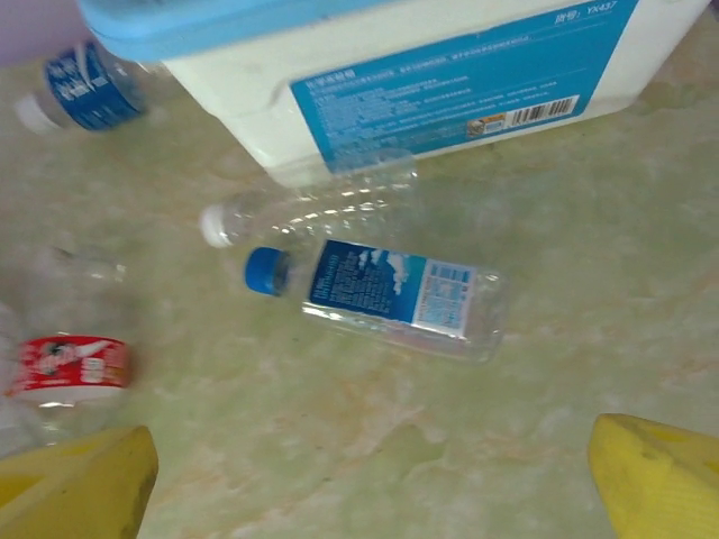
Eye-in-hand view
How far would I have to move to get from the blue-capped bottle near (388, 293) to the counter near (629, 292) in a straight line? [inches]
Approximately 6.2 inches.
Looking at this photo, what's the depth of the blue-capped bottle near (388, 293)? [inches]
Approximately 9.7 inches.
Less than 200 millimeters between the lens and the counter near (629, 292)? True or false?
False.
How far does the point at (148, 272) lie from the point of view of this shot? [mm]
Approximately 342 millimeters.
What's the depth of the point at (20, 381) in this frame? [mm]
Approximately 263 millimeters.
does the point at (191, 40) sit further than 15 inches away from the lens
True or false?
False.
